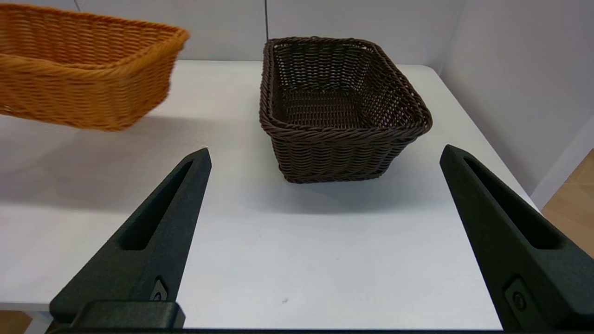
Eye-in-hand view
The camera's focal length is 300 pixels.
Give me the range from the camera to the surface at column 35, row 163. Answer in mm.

418 millimetres

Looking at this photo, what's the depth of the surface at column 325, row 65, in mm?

555 millimetres

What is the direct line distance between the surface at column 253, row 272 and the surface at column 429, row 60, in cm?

64.6 centimetres

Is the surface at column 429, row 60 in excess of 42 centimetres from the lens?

yes

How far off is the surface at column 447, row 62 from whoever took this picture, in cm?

69.1 centimetres

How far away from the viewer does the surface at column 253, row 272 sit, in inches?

11.5 inches

